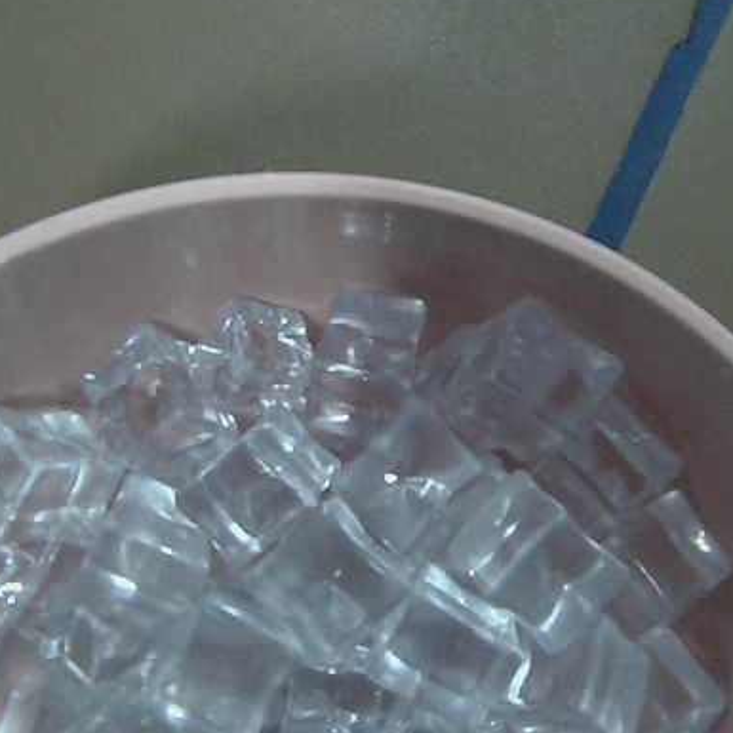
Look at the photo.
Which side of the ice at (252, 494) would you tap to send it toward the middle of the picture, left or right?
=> Left
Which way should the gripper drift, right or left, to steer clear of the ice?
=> Right
